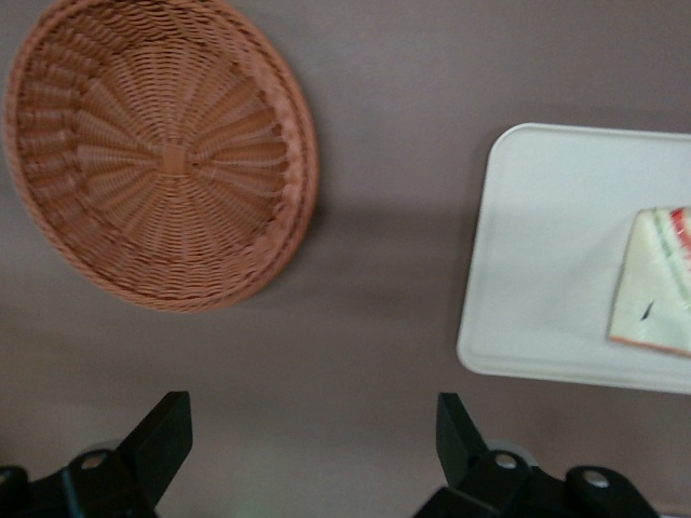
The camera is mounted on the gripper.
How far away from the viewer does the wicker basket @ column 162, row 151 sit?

41.8 centimeters.

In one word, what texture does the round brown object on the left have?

Woven

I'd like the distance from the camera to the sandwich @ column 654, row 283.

42.7 centimeters.

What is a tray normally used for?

Holding or carrying items

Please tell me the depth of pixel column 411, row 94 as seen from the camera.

39.3 centimeters.

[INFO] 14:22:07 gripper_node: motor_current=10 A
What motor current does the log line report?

10 A

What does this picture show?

A round woven basket and a white tray with a pale wedge-shaped item on it sit on a grey surface, with black gripper fingers at the bottom edge.

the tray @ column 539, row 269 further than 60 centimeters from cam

No.

